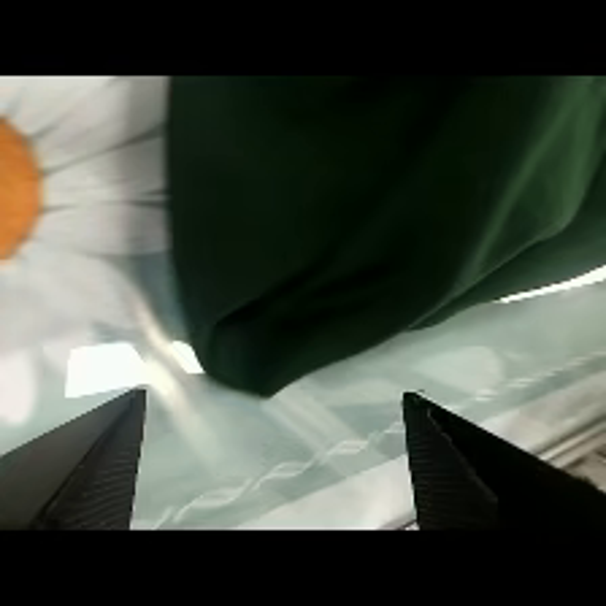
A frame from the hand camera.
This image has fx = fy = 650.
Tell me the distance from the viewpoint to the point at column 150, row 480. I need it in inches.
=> 8.8 inches
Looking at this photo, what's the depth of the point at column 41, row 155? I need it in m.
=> 0.159 meters
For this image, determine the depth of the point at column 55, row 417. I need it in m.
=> 0.187 meters
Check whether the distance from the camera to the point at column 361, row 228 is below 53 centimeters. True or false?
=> true
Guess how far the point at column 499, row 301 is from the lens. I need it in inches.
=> 12.9 inches
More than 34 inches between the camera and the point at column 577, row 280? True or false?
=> false
